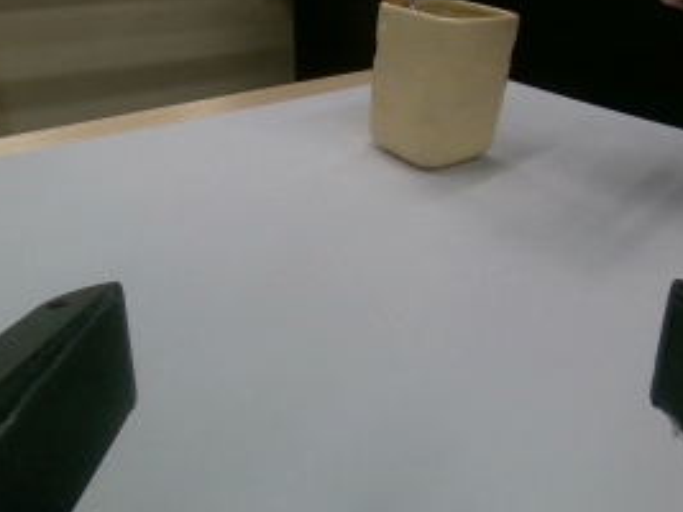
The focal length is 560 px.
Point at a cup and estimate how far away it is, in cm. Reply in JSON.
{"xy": [443, 42], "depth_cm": 37.1}
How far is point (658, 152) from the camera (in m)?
0.495
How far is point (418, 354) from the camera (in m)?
0.254
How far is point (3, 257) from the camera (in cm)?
29.6
